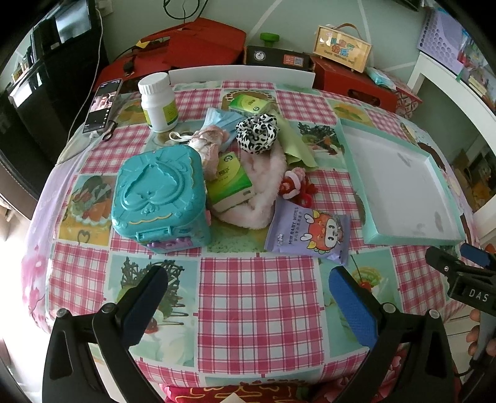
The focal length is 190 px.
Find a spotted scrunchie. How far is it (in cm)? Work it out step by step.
Pixel: (256, 132)
Edges: (236, 139), (279, 129)
Size in the image = √((279 − 236)² + (139 − 129)²) = 44 px
Physical size ≈ 5.0 cm
Depth = focal length × physical size ÷ size in the image = 190 × 5.0 ÷ 44 = 21.6 cm
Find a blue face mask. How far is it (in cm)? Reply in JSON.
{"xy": [222, 121], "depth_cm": 26.7}
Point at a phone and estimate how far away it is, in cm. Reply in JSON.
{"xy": [102, 105], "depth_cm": 29.0}
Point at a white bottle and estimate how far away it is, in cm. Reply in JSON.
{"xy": [158, 102], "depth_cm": 23.2}
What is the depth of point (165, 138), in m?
0.28
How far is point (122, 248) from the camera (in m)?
0.19
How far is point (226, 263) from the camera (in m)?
0.19
